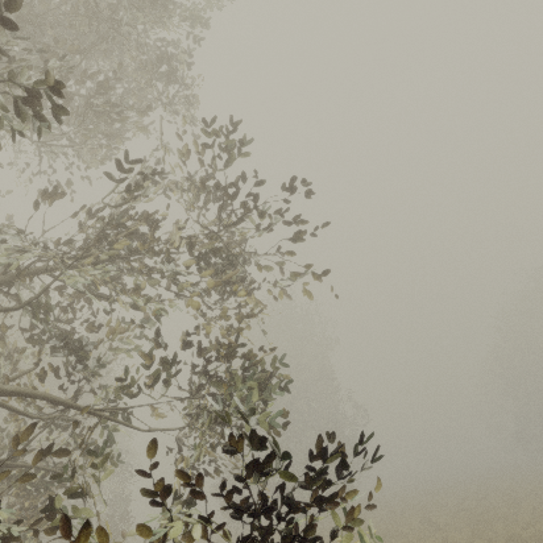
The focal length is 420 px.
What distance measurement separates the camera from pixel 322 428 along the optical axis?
33049 millimetres

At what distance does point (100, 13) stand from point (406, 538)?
71.2 ft

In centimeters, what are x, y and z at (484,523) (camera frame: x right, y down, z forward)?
(869, 1032, 1831)

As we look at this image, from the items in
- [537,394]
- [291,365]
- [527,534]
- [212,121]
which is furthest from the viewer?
[537,394]

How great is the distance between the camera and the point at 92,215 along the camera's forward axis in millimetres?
6200

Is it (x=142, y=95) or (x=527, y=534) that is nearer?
(x=142, y=95)

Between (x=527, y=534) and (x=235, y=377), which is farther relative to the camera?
(x=527, y=534)

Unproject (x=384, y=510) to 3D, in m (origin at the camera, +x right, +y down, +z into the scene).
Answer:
(7.18, 15.37, 28.44)

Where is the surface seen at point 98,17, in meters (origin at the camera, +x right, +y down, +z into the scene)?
(-3.18, -4.65, 7.35)

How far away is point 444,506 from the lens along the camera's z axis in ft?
84.6

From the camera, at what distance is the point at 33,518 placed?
26.6 ft

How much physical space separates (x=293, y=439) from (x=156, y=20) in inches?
1257

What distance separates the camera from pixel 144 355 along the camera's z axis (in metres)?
5.36

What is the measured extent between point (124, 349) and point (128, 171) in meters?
3.50

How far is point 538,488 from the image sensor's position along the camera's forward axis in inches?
988

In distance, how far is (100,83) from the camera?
754 centimetres

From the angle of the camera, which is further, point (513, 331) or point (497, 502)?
point (513, 331)

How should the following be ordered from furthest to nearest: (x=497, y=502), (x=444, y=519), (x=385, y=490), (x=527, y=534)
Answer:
(x=385, y=490)
(x=497, y=502)
(x=444, y=519)
(x=527, y=534)
